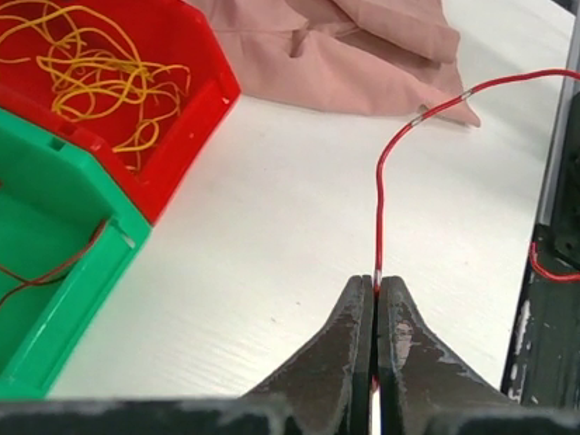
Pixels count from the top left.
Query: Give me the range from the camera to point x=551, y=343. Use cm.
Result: ~45.1 cm
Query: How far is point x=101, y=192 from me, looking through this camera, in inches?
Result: ~13.3 in
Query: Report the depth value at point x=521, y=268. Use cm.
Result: ~47.5 cm
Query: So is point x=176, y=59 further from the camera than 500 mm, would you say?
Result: no
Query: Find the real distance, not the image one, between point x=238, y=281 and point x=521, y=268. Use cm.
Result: ~23.3 cm
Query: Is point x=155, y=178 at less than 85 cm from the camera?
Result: yes
